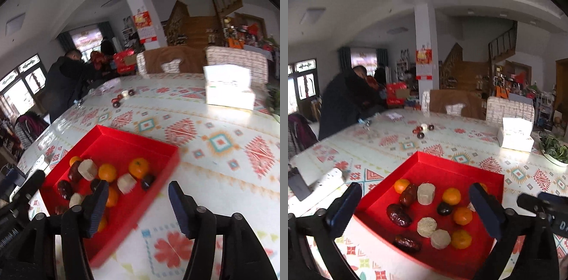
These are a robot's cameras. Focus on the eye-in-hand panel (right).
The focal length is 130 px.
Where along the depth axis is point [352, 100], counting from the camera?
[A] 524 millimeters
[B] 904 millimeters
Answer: [B]
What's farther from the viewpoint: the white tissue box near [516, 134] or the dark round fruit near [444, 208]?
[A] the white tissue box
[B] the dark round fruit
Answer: [A]
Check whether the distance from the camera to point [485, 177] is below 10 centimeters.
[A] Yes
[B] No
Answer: [B]
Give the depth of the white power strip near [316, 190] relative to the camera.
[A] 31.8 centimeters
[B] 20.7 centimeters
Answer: [B]
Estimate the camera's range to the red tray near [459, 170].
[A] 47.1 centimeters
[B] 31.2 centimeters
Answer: [B]
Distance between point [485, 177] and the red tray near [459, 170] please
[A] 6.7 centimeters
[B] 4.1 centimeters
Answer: [A]
